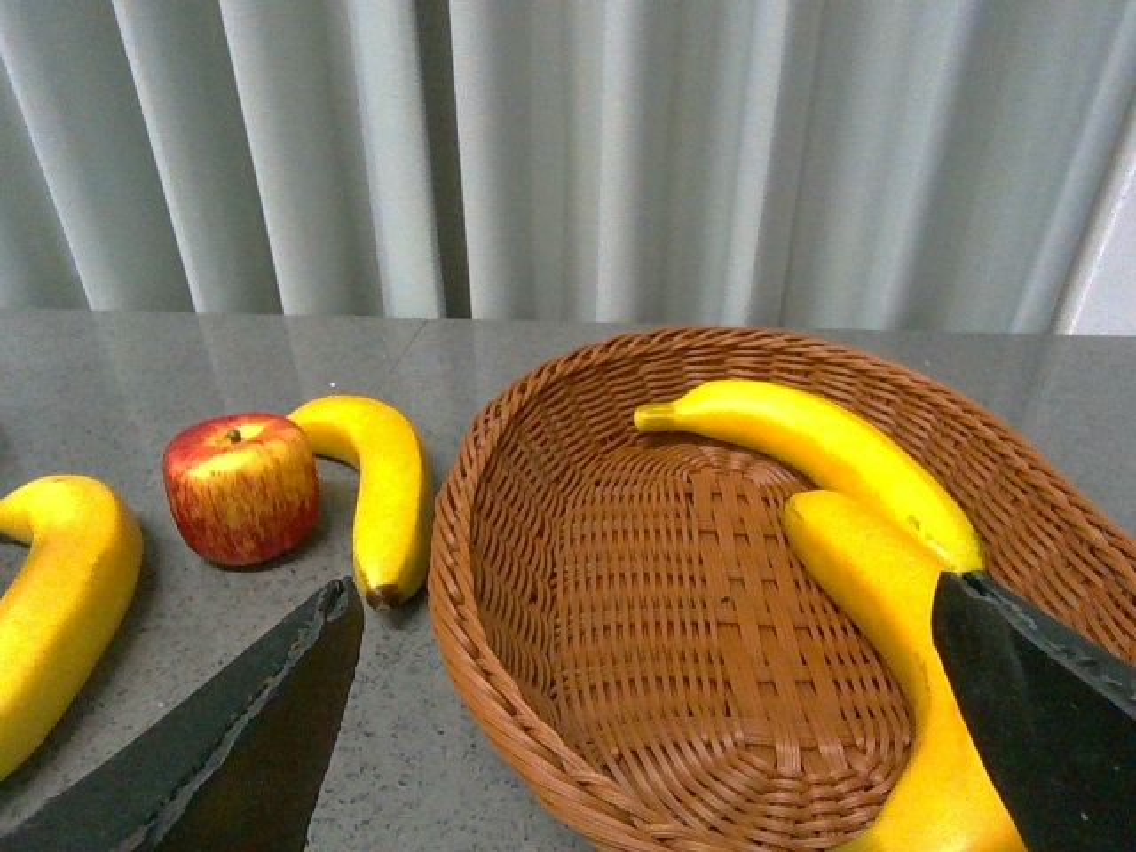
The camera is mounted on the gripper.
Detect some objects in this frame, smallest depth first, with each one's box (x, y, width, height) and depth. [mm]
- yellow banana: [785, 490, 239, 362]; 275 mm
- yellow banana: [0, 474, 142, 305]; 279 mm
- brown wicker basket: [430, 328, 706, 524]; 302 mm
- red apple: [163, 412, 157, 156]; 322 mm
- yellow banana: [288, 394, 145, 215]; 323 mm
- yellow banana: [634, 378, 348, 194]; 355 mm
- white curtain: [0, 0, 1136, 334]; 588 mm

